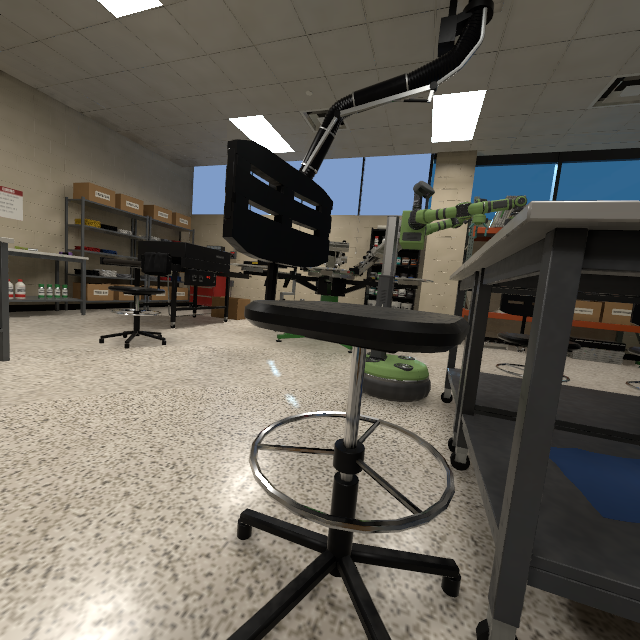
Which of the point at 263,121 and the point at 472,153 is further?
the point at 472,153

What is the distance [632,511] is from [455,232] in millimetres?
5192

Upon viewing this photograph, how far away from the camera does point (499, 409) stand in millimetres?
1399

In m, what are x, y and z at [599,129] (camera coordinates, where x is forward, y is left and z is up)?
(4.215, -3.871, 2.638)

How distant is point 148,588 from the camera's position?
0.717m

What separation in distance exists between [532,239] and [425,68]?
2817 mm

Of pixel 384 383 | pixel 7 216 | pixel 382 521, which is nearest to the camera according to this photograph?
pixel 382 521

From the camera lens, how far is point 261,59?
11.352 ft

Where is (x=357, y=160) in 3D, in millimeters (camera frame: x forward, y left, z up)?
(6120, -754, 3207)

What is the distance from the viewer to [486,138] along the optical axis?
15.421ft

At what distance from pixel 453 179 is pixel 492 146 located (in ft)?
2.308

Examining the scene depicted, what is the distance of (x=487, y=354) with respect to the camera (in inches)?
174.54

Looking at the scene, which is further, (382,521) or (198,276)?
(198,276)

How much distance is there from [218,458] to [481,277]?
1314mm

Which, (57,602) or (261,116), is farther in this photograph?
(261,116)

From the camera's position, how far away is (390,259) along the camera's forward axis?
7.339ft

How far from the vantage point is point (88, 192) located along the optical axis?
488.5 cm

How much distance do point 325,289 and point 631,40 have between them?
12.337 ft

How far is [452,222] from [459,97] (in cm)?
256.9

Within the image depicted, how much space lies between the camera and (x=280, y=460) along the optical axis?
1.289 m

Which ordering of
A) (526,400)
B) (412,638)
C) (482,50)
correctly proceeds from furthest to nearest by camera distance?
1. (482,50)
2. (412,638)
3. (526,400)

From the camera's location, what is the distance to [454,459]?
1.334 meters

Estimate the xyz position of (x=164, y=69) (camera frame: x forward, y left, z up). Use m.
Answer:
(3.773, 1.928, 3.105)
